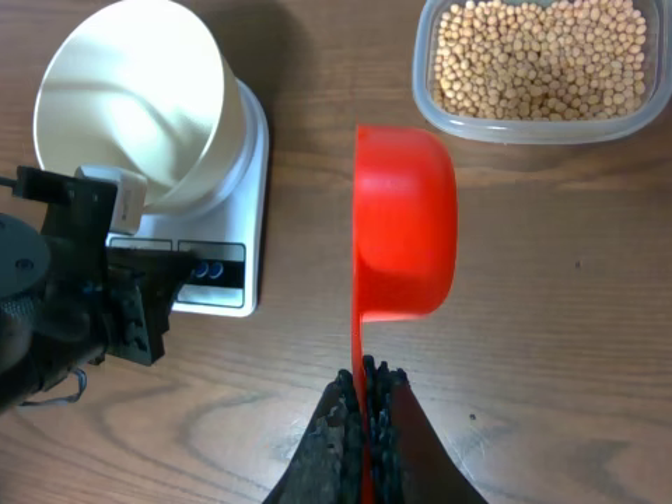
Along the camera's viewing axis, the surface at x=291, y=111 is four hundred twelve millimetres out.
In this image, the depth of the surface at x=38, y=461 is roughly four hundred fifty-four millimetres.
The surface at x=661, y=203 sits three hundred eighteen millimetres from the camera.
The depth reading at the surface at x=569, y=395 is three hundred twenty-three millimetres.
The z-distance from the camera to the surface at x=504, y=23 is three hundred thirteen millimetres.
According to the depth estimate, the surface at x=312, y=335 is three hundred eighty-five millimetres from the camera.
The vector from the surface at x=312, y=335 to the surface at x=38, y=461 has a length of three hundred twelve millimetres.
